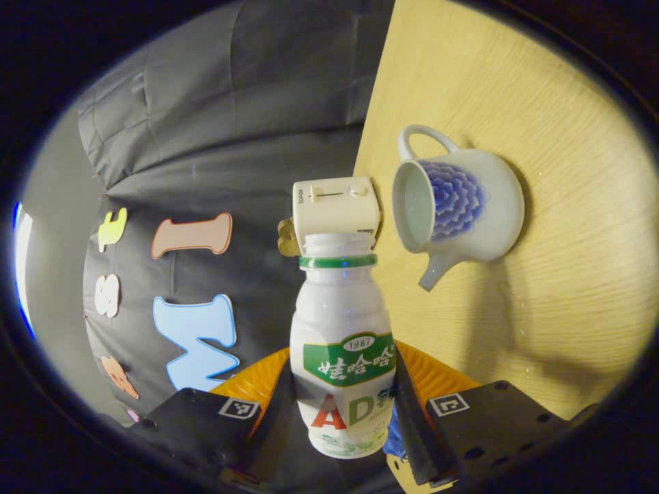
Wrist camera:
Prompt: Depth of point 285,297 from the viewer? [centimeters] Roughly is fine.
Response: 54 cm

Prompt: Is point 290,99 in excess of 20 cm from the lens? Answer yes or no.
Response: yes

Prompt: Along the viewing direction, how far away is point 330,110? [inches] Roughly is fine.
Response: 21 in

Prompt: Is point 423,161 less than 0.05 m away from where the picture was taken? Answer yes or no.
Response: no

